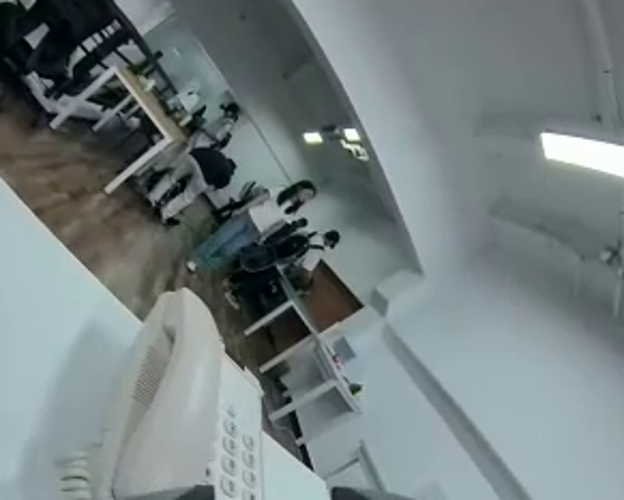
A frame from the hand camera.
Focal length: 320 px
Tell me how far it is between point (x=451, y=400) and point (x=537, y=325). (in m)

0.98 m

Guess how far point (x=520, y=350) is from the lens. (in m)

2.31 m

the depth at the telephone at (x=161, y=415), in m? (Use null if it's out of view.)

0.15 m

